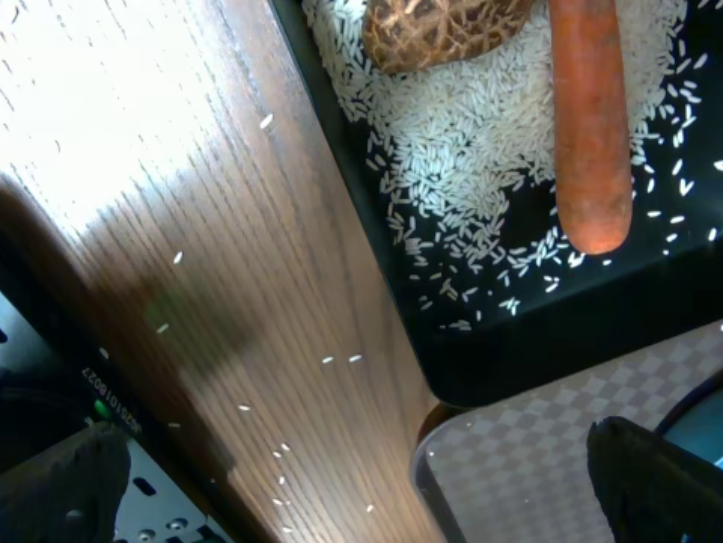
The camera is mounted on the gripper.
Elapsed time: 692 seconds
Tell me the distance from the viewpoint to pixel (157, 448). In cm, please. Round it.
Somewhere near 24 cm.
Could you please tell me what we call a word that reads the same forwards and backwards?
A palindrome
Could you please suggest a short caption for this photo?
Carrot and spilled rice
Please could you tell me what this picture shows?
It shows a wood-grain table with scattered rice grains beside a black tray containing rice, a carrot and a brown, cracked-looking item.
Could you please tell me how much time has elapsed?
The elapsed time is 692 seconds.
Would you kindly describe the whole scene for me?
A black tray holding white rice, an orange carrot and a brown item with a cracked-looking surface sits on a wood-grain tabletop. Stray grains of rice are scattered across the table. Dark gripper fingers reach in at the lower edges, and a grey checkered surface is visible at the lower right.
